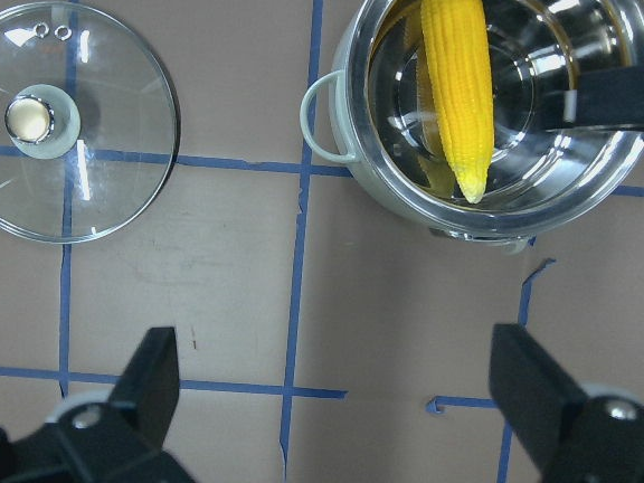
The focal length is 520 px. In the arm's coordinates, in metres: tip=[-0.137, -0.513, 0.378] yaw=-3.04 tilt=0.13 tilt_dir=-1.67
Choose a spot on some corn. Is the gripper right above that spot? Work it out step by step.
Corn: pixel (451, 10)
Where the gripper would land: (306, 221)
Offset right in the picture ≈ 0.119 m
Offset up in the picture ≈ 0.180 m
Picture right, in the arm's axes = (cos(yaw), sin(yaw)) = (cos(-3.04), sin(-3.04)) = (-0.995, -0.101)
Picture up, in the arm's axes = (-sin(yaw), cos(yaw)) = (0.101, -0.995)
Move = offset right * picture right + offset up * picture up = 0.119 * (-0.995, -0.101) + 0.180 * (0.101, -0.995) = (-0.100, -0.191) m
Goal = tip + move = (-0.137, -0.513) + (-0.100, -0.191) = (-0.237, -0.704) m
Length of the move = sqrt((-0.100)^2 + (-0.191)^2) = 0.216 m
Lined up (within 0.02 m)? 0.216 >= 0.02, so no
